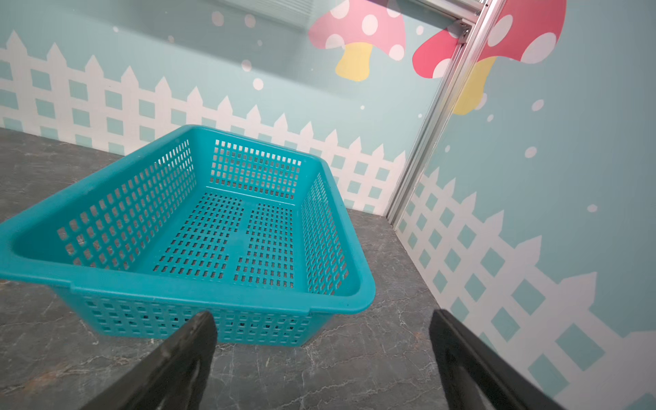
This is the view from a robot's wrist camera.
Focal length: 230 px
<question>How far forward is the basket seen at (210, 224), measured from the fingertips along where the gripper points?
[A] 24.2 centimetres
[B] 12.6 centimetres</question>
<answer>[A]</answer>
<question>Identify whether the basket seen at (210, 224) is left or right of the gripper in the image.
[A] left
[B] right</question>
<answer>[A]</answer>
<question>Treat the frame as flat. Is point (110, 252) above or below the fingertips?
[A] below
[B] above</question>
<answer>[B]</answer>
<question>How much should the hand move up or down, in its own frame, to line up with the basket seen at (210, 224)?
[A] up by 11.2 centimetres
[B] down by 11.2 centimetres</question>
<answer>[B]</answer>
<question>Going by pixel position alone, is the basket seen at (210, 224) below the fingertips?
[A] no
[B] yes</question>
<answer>[A]</answer>
